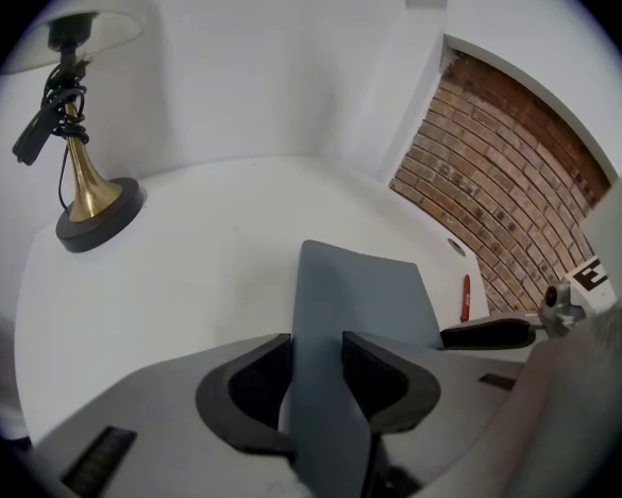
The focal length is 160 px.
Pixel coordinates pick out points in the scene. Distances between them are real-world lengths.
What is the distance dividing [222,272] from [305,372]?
0.357ft

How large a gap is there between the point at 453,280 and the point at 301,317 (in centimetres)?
28.6

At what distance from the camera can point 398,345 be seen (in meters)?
0.076

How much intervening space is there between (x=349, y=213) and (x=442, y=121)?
74.0 centimetres

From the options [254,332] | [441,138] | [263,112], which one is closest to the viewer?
[254,332]

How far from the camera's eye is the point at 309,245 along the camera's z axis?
0.182 metres

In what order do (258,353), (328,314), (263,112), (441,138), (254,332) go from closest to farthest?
(258,353) → (254,332) → (328,314) → (263,112) → (441,138)

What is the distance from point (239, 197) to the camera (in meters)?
0.221

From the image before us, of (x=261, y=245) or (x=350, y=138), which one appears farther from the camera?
(x=350, y=138)

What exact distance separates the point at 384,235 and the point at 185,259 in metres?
0.274

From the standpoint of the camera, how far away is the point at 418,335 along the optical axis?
13.2 cm

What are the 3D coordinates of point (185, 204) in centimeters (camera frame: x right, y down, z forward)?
(-16.8, -5.9, 18.1)

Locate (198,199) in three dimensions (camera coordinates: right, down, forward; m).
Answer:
(-0.158, -0.069, 0.195)

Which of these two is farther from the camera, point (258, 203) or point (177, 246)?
point (258, 203)

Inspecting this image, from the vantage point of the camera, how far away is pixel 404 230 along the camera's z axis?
297mm

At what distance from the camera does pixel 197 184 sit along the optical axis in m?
0.219

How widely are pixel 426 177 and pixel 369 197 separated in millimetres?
525

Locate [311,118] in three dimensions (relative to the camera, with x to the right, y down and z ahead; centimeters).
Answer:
(-0.3, -37.2, 38.4)

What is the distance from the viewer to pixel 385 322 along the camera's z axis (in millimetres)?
134

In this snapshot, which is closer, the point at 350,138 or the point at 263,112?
the point at 263,112

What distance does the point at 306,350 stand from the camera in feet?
0.368

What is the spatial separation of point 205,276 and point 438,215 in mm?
905

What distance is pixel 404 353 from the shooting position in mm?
65
